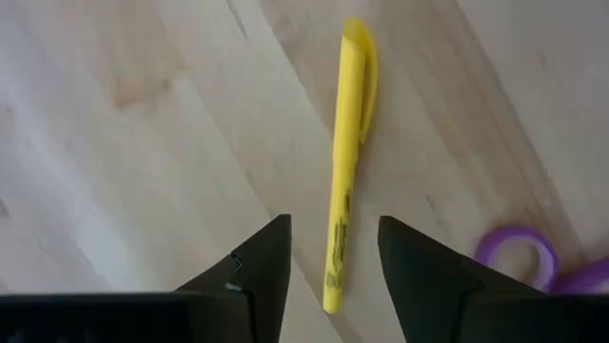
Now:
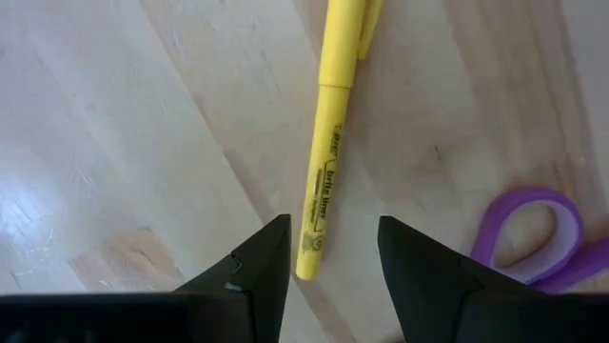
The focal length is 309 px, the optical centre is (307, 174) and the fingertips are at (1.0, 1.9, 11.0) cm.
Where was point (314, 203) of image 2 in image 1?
[334, 249]
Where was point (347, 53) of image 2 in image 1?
[352, 139]
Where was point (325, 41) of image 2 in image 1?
[336, 131]
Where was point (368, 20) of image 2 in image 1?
[365, 114]
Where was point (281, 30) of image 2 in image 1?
[307, 128]
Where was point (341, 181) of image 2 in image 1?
[354, 233]
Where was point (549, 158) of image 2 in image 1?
[522, 203]
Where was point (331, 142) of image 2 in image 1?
[344, 202]
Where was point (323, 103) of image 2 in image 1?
[336, 175]
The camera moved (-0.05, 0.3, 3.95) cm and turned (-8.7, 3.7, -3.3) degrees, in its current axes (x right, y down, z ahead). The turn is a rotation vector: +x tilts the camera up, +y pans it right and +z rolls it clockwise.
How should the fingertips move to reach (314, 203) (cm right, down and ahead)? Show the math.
In image 1: (334, 249)
Lens distortion: small
Without the rotation = (334, 249) rotated by (8.7, -3.7, 3.3) degrees = (311, 201)
Parallax in x = 311 - 314 = -3 px, too small to triangulate
Depth: about 11.7 cm
Right of the camera = (x - centre x) * depth / focal length = (314 - 307) * 11.7 / 309 = 0.3 cm
Down from the camera = (y - centre y) * depth / focal length = (203 - 174) * 11.7 / 309 = 1.1 cm
Offset = (right, down, depth) - fingertips = (0.3, 1.1, 11.7) - (1.0, 1.9, 11.0) = (-0.7, -0.8, 0.7) cm
Between the fingers? maybe
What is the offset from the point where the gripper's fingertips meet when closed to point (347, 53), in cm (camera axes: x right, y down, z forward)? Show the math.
In image 1: (352, 139)
Lens distortion: small
Without the rotation = (352, 139) rotated by (8.7, -3.7, 3.3) degrees = (336, 93)
Parallax in y = 93 - 53 = 40 px
Pixels from centre = 93 - 174 = -81 px
Depth = (focal length * move down - pixels from centre * move ahead) / parallax = (309 * 0.3 - (-81) * 3.95) / 40 = (92.7 - (-319.95)) / 40 = 412.65 / 40 = 10.3 cm
Right of the camera = (x - centre x) * depth / focal length = (347 - 307) * 10.3 / 309 = 1.3 cm
Down from the camera = (y - centre y) * depth / focal length = (53 - 174) * 10.3 / 309 = -4.0 cm
Offset = (right, down, depth) - fingertips = (1.3, -4.0, 10.3) - (1.0, 1.9, 11.0) = (0.3, -5.9, -0.7) cm
Between the fingers? no
